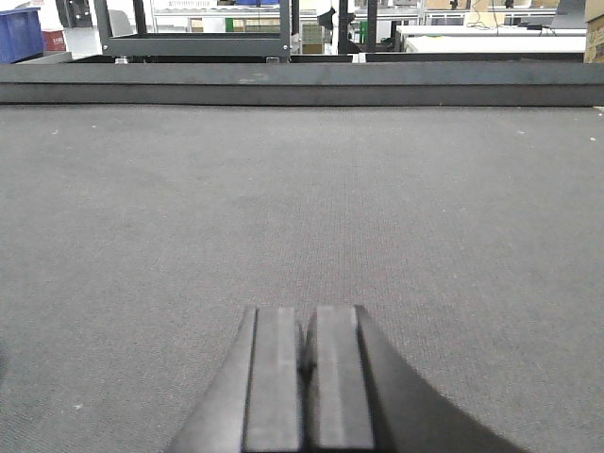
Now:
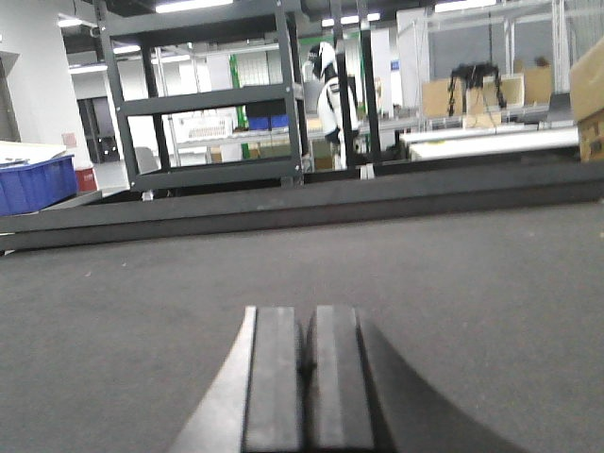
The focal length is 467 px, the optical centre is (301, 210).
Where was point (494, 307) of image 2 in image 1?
[476, 196]
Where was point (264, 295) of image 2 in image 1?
[243, 168]
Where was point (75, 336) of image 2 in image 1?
[40, 190]
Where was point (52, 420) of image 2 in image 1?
[13, 266]
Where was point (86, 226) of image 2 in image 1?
[52, 84]
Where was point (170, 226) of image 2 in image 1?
[144, 93]
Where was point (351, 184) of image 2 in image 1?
[342, 65]
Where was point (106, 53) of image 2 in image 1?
out of view
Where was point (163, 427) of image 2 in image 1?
[131, 280]
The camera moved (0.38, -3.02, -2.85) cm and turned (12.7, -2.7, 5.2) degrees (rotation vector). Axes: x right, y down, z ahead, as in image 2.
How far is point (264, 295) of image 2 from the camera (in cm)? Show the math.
Same point in image 1: (243, 168)
Lens distortion: small
Without the rotation = (243, 168) rotated by (-12.7, 2.7, -5.2) degrees = (266, 276)
Disparity in y = 276 - 295 = -19 px
Pixels from centre = 276 - 210 = 66 px
Depth = (focal length · move down - pixels from centre · move ahead) / disparity = (467 · (-3.02) - 66 · (-2.85)) / (-19) = (-1410.34 - (-188.1)) / (-19) = -1222.24 / (-19) = 64.3 cm
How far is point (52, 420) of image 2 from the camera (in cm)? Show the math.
Same point in image 1: (13, 266)
Lens distortion: small
Without the rotation = (13, 266) rotated by (-12.7, 2.7, -5.2) degrees = (38, 399)
Disparity in y = 399 - 420 = -21 px
Pixels from centre = 399 - 210 = 189 px
Depth = (focal length · move down - pixels from centre · move ahead) / disparity = (467 · (-3.02) - 189 · (-2.85)) / (-21) = (-1410.34 - (-538.65)) / (-21) = -871.69 / (-21) = 41.5 cm
